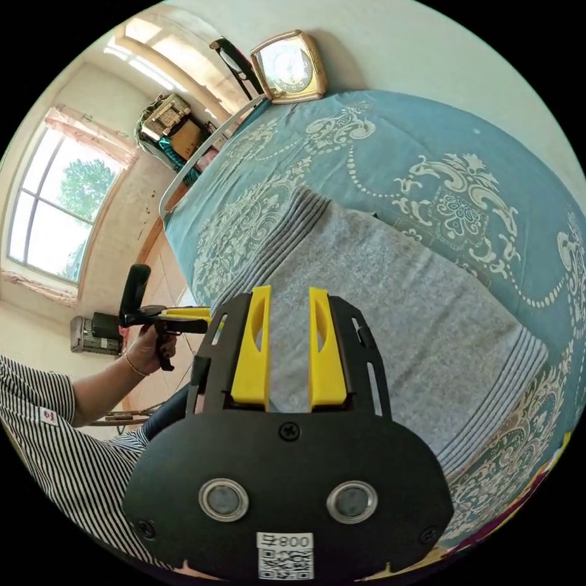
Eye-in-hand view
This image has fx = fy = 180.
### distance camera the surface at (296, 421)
4.7 cm

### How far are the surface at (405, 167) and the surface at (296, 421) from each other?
44.7 cm

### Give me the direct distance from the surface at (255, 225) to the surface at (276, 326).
26.6 cm

